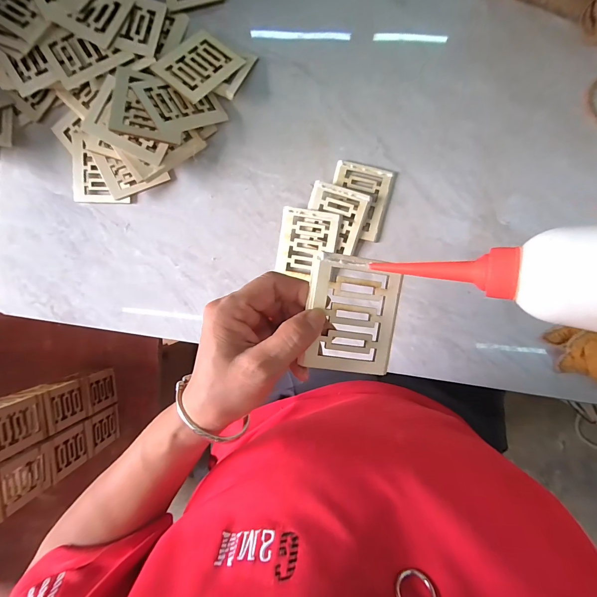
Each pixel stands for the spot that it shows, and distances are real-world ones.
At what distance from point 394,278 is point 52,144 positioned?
0.43 m

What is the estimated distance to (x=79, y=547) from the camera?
0.727 ft

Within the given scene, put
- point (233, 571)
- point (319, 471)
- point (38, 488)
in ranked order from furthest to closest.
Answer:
point (38, 488) → point (319, 471) → point (233, 571)

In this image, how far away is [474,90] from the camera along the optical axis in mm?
343

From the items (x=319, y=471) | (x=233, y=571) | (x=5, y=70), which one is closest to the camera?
(x=233, y=571)

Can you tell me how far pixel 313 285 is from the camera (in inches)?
8.39

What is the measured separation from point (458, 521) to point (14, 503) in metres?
0.55

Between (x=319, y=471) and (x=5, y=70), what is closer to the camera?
(x=319, y=471)

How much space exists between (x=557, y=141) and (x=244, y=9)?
15.07 inches

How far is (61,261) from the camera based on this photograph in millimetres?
387

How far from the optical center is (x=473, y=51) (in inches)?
13.41

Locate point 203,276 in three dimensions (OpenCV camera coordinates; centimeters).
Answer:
(-11.5, -2.7, 37.2)

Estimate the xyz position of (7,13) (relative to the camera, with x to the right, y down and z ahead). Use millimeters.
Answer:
(-297, -291, 316)

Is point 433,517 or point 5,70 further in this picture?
point 5,70

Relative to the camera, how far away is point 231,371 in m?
0.19

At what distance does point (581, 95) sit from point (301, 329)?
419 mm

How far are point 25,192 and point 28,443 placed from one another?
1.140 feet

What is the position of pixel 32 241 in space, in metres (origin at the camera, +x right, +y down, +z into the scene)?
(-0.329, -0.070, 0.382)

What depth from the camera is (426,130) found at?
0.35 metres

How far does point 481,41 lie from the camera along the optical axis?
34.0cm

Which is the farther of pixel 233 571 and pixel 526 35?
pixel 526 35

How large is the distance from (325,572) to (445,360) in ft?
0.86

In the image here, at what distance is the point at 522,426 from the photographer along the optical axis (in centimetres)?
101.1
